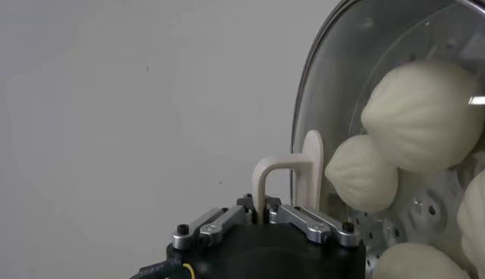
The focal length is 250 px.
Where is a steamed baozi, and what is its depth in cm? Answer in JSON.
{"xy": [361, 173], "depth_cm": 22.5}
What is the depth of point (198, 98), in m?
0.488
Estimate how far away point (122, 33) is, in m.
0.468
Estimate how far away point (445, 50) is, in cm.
17.5
